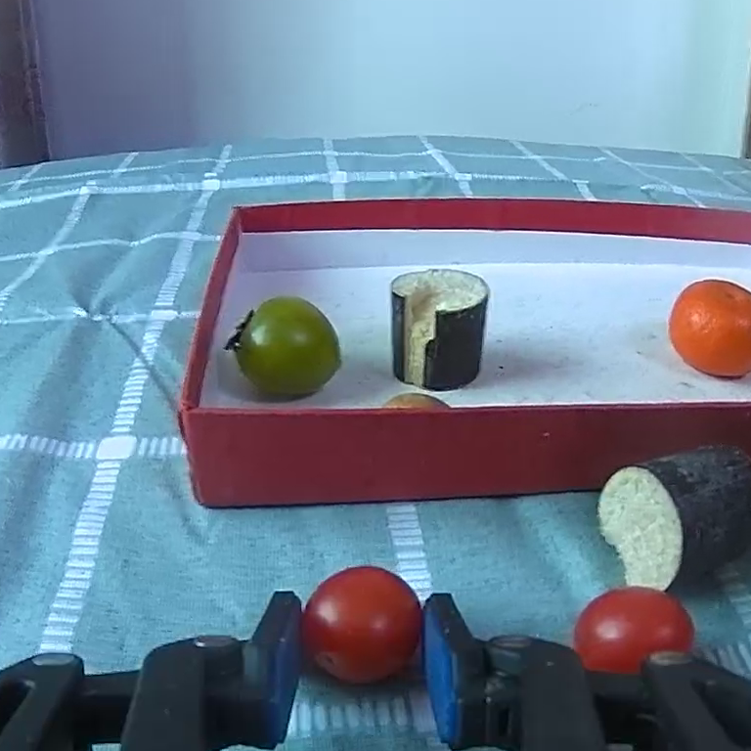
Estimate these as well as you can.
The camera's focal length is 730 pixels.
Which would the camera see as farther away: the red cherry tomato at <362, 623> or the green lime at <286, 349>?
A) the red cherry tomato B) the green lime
B
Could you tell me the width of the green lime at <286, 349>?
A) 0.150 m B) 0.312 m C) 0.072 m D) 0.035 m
D
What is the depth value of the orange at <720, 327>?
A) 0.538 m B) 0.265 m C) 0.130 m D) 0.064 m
B
